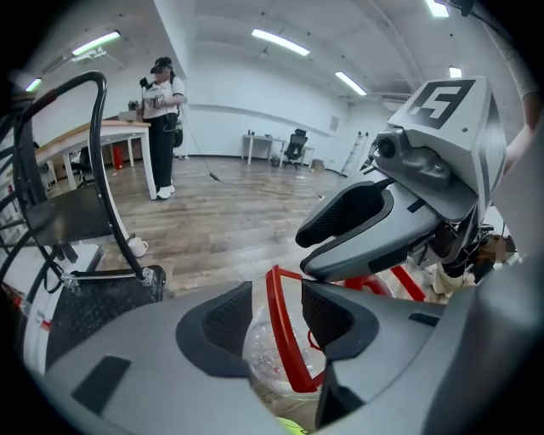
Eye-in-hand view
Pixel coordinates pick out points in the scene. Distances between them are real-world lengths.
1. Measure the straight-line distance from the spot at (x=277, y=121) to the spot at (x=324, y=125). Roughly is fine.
192 cm
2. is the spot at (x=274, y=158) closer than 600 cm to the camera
yes
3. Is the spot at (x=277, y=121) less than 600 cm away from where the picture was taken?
yes
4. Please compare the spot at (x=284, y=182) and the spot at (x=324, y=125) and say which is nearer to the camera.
the spot at (x=284, y=182)
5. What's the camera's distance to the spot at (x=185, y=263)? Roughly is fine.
61 cm
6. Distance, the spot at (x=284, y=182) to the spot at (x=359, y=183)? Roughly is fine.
227 cm
